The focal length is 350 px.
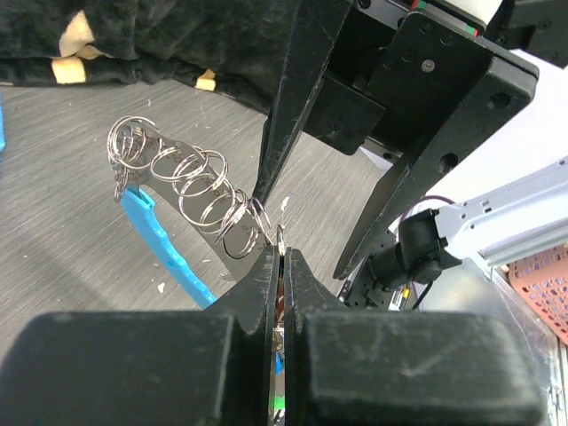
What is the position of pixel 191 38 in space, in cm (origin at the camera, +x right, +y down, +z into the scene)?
(-12.8, -24.3, 47.8)

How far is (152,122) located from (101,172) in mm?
114

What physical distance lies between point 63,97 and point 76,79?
2.8 centimetres

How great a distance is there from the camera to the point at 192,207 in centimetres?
15.1

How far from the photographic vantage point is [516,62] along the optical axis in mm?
140

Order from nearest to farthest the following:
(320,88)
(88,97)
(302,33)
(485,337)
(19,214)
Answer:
(485,337) < (302,33) < (320,88) < (19,214) < (88,97)

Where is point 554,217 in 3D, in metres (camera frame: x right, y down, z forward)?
(0.302, 0.004, 0.385)

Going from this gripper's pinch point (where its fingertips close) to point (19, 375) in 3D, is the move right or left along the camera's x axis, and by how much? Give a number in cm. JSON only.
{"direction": "left", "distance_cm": 2.1}

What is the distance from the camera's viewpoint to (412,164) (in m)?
0.167

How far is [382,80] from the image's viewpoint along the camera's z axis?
17.0 cm

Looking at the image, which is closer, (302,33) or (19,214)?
(302,33)

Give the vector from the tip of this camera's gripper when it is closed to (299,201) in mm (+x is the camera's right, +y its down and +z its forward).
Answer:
(27, -39, 423)

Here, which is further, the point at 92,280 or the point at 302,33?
the point at 92,280

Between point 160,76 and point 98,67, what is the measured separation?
93mm

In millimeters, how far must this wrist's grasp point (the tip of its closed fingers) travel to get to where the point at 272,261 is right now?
26

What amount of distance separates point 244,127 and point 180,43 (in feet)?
0.523

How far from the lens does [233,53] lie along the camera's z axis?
52.4 centimetres

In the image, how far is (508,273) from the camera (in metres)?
0.825

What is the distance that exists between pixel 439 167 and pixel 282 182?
1.364 feet

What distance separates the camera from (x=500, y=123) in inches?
5.74

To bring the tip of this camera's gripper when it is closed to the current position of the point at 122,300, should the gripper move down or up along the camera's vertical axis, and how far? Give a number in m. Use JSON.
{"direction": "down", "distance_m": 0.072}

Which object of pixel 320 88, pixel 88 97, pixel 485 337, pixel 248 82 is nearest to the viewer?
pixel 485 337

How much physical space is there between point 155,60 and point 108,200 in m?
0.231

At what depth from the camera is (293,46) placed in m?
0.153

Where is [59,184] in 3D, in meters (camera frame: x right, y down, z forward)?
(-0.248, -0.034, 0.380)

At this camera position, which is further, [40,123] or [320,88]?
[40,123]

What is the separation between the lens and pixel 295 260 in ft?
0.410
